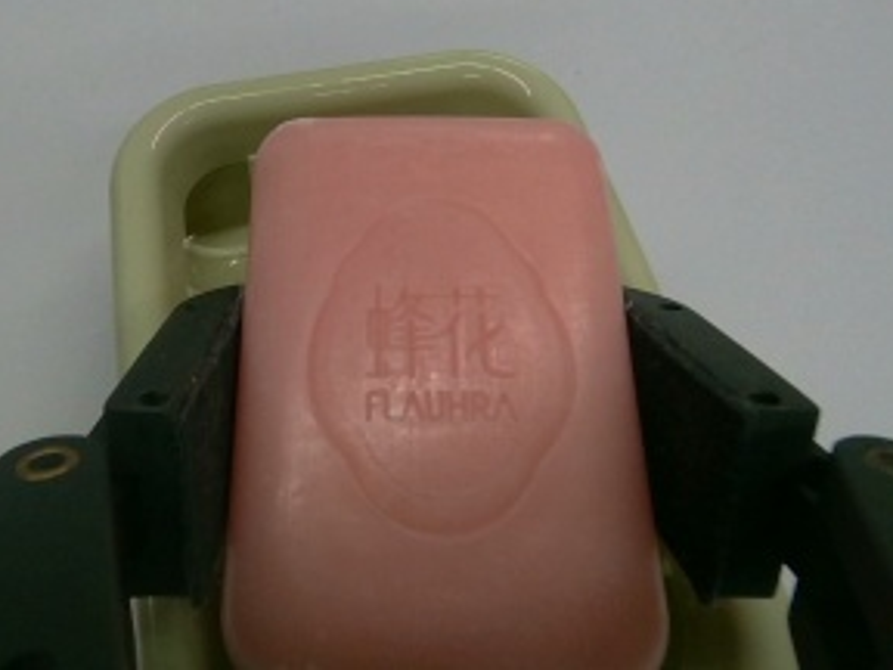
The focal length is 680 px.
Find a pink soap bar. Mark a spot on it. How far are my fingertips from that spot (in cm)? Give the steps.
Where the fingertips would meet: pixel (411, 342), depth: about 11.4 cm
Pink soap bar: pixel (441, 544), depth: about 6.8 cm
Forward = object depth - fingertip depth = 6.8 - 11.4 = -4.6 cm
Right of the fingertips: about -0.1 cm
Down from the fingertips: about 1.7 cm
Distance = sqrt(forward^2 + right^2 + down^2) = sqrt((-4.6)^2 + (-0.1)^2 + 1.7^2) = 4.9 cm
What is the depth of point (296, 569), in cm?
6.7
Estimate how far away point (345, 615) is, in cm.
6.6
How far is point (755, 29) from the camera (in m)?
0.17
